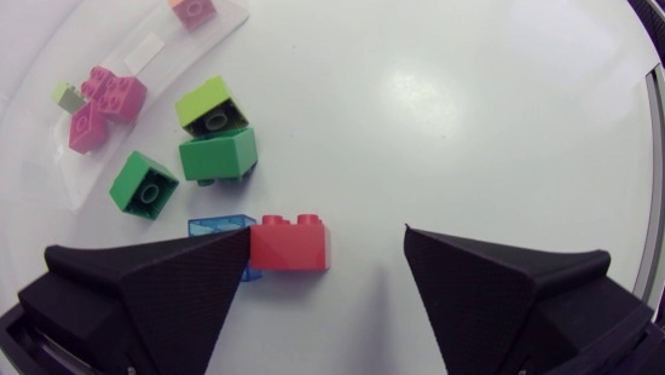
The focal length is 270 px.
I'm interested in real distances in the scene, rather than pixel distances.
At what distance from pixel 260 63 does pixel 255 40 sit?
0.083ft

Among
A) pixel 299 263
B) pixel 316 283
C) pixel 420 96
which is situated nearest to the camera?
pixel 299 263

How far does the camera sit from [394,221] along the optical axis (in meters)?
0.140

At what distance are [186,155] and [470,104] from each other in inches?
6.59

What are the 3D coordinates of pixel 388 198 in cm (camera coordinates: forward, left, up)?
(14.3, -3.0, -0.6)

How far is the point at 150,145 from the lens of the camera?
16.1 centimetres

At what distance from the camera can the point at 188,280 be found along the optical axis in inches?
2.49

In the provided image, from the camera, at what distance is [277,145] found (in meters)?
0.154

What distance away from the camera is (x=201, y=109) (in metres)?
0.128

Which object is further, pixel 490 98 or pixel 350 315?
pixel 490 98

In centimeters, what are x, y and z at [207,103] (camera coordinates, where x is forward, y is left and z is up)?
(12.9, 6.6, 4.3)

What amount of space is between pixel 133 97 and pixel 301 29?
0.436 ft

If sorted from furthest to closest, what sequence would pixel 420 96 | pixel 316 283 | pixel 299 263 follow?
pixel 420 96
pixel 316 283
pixel 299 263

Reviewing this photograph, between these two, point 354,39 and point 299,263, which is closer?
point 299,263

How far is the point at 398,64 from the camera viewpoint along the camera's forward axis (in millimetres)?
163

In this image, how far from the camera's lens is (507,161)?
14.3 cm

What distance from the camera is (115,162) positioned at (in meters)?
0.161

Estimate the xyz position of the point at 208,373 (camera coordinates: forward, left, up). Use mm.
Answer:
(124, 72, -113)

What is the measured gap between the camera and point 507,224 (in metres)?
0.134

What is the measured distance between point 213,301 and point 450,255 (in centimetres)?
7.5

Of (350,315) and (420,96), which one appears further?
(420,96)

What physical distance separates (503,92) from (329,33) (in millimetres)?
130

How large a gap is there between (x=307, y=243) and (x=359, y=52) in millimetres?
129
